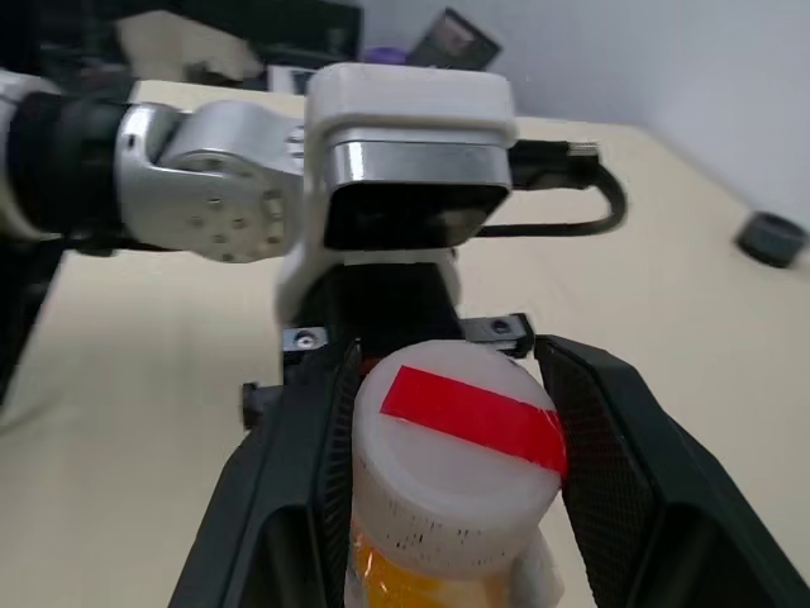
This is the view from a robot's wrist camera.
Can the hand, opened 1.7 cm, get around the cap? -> No
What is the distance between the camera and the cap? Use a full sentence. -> Seen from the camera, the cap lies at a depth of 8.2 cm.
